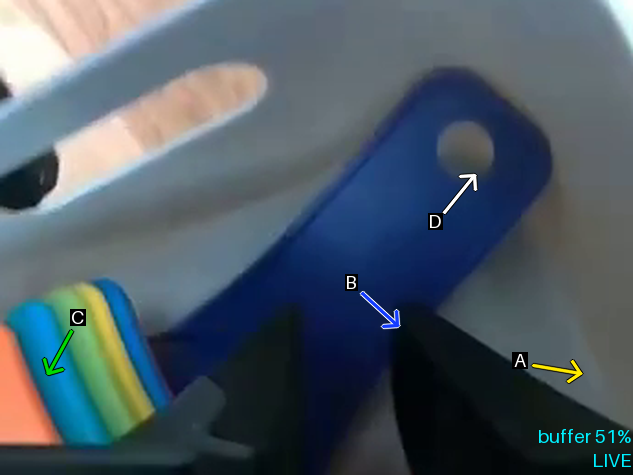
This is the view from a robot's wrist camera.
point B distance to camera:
103 mm
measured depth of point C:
106 mm
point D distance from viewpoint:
108 mm
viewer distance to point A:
127 mm
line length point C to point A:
105 mm
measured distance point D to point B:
30 mm
